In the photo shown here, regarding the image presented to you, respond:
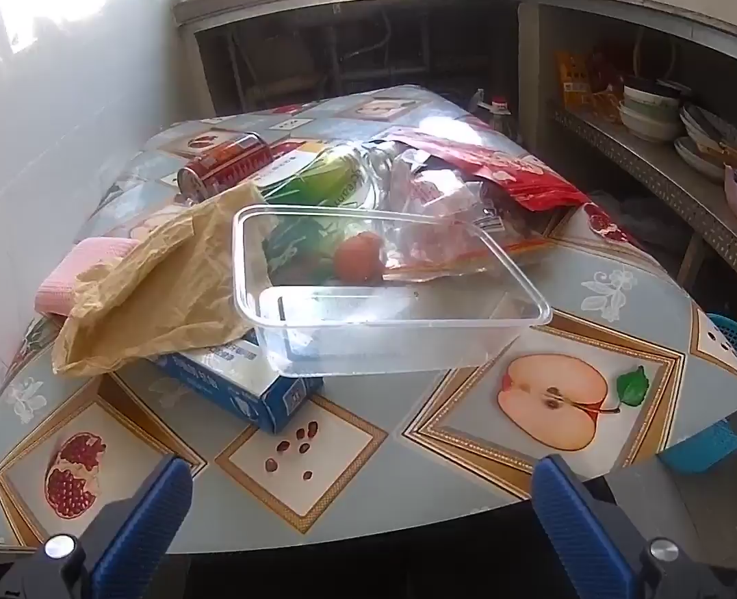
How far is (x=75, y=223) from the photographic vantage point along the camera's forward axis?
1.547 ft

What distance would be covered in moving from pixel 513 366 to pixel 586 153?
1216 millimetres

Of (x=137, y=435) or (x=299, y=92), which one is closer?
(x=137, y=435)

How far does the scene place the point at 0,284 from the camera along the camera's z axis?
12.21 inches

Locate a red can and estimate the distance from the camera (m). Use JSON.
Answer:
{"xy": [220, 162], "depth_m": 0.387}

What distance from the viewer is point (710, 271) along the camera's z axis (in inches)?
27.58

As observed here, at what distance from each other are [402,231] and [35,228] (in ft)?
1.402

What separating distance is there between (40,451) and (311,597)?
206 mm

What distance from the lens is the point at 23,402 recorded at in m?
0.239

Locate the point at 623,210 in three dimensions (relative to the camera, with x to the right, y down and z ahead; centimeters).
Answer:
(78.9, -29.6, 112.0)

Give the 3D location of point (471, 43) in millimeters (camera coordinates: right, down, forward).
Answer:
(399, -997, 1374)

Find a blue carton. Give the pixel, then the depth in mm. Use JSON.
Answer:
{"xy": [248, 385], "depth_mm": 195}

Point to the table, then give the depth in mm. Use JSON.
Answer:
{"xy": [631, 309], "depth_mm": 248}

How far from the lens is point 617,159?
80.9cm

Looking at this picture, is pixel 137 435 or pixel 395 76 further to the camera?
pixel 395 76

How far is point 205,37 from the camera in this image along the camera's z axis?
109.3 centimetres

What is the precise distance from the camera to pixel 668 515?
51.6cm

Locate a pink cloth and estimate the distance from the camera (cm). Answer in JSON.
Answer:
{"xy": [67, 274], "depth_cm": 30.4}

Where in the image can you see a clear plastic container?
(391, 289)

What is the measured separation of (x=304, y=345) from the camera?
0.184 meters

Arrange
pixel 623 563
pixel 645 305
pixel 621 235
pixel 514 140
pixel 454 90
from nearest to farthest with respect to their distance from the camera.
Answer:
pixel 623 563
pixel 645 305
pixel 621 235
pixel 514 140
pixel 454 90

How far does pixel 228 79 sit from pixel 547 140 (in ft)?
3.715

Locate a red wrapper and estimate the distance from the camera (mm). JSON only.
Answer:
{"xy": [501, 172], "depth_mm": 317}
